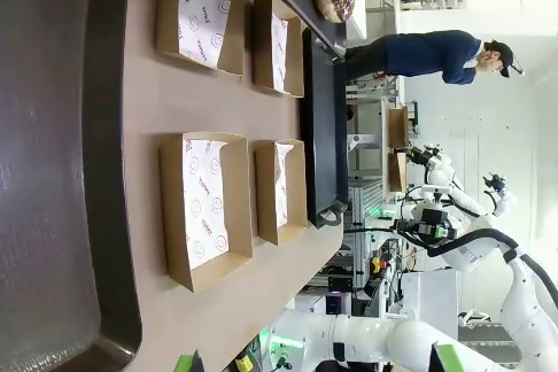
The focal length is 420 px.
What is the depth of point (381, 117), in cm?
241.7
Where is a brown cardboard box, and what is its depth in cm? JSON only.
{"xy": [293, 227], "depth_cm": 68.8}
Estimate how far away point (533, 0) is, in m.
3.694
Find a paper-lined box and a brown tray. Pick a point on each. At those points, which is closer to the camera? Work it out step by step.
Paper-lined box: pixel (203, 164), depth ~ 42.7 cm
Brown tray: pixel (53, 304), depth ~ 23.4 cm
Depths: 23.4 < 42.7
Answer: brown tray
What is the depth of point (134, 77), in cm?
32.4
